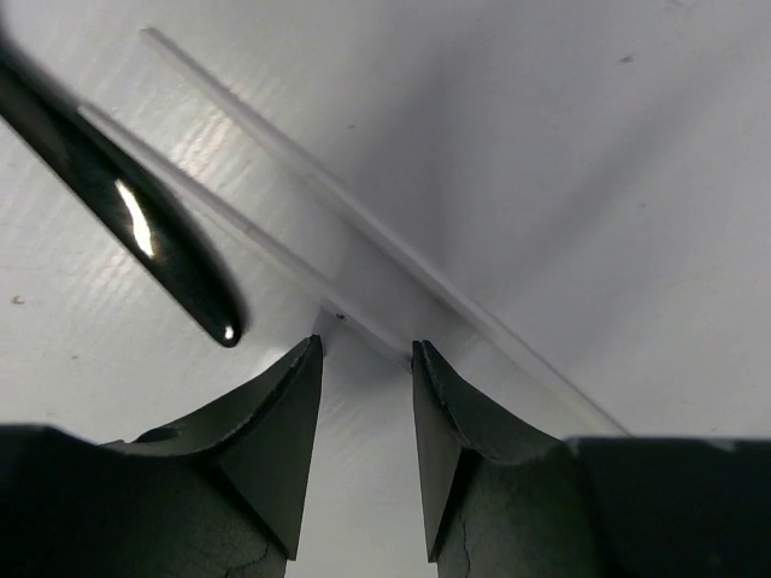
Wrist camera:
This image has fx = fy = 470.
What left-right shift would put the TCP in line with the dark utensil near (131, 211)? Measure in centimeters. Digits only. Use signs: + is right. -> -6.1
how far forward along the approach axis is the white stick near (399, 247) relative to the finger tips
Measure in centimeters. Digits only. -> 1.6
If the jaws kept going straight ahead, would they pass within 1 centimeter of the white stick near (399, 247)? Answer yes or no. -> no
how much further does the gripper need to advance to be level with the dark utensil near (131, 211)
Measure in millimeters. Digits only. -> 13
